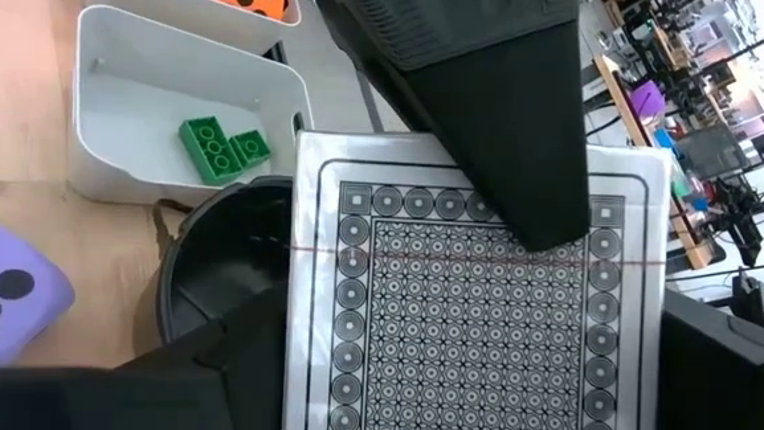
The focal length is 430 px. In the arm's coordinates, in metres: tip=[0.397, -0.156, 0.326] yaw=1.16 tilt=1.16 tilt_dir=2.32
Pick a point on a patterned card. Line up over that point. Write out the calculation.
Patterned card: at (470, 311)
Going straight down, the gripper lands at: (453, 279)
Gap right in the picture: about -0.019 m, after correcting for the viewing angle (in raw pixels, the point is right of the landing spot)
Gap up in the picture: about -0.020 m
Picture right, in the arm's axes = (cos(yaw), sin(yaw)) = (cos(1.16), sin(1.16)) = (0.399, 0.917)
Picture up, in the arm's axes = (-sin(yaw), cos(yaw)) = (-0.917, 0.399)
Move = gap right * picture right + gap up * picture up = -0.019 * (0.399, 0.917) + (-0.020) * (-0.917, 0.399) = (0.011, -0.025) m
New position = tip + move = (0.397, -0.156) + (0.011, -0.025) = (0.408, -0.181) m
Length of the move = sqrt(0.011^2 + (-0.025)^2) = 0.027 m
Lined up before the move (within 0.02 m)? 0.027 >= 0.02, so no
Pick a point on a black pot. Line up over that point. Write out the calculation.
Black pot: at (219, 277)
Going straight down, the gripper lands at: (453, 279)
Gap right in the picture: about 0.030 m, after correcting for the viewing angle (in raw pixels, the point is left of the landing spot)
Gap up in the picture: about 0.126 m
Picture right, in the arm's axes = (cos(yaw), sin(yaw)) = (cos(1.16), sin(1.16)) = (0.399, 0.917)
Picture up, in the arm's axes = (-sin(yaw), cos(yaw)) = (-0.917, 0.399)
Move = gap right * picture right + gap up * picture up = 0.030 * (0.399, 0.917) + 0.126 * (-0.917, 0.399) = (-0.104, 0.078) m
New position = tip + move = (0.397, -0.156) + (-0.104, 0.078) = (0.293, -0.078) m
Length of the move = sqrt((-0.104)^2 + 0.078^2) = 0.130 m
Lined up before the move (within 0.02 m)? 0.130 >= 0.02, so no
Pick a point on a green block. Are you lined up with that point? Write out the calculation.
Green block: at (223, 147)
Going straight down, the gripper lands at: (453, 279)
Gap right in the picture: about -0.009 m
Gap up in the picture: about 0.250 m
Picture right, in the arm's axes = (cos(yaw), sin(yaw)) = (cos(1.16), sin(1.16)) = (0.399, 0.917)
Picture up, in the arm's axes = (-sin(yaw), cos(yaw)) = (-0.917, 0.399)
Move = gap right * picture right + gap up * picture up = -0.009 * (0.399, 0.917) + 0.250 * (-0.917, 0.399) = (-0.233, 0.091) m
New position = tip + move = (0.397, -0.156) + (-0.233, 0.091) = (0.164, -0.065) m
Length of the move = sqrt((-0.233)^2 + 0.091^2) = 0.250 m
Lined up (within 0.02 m)? 0.250 >= 0.02, so no
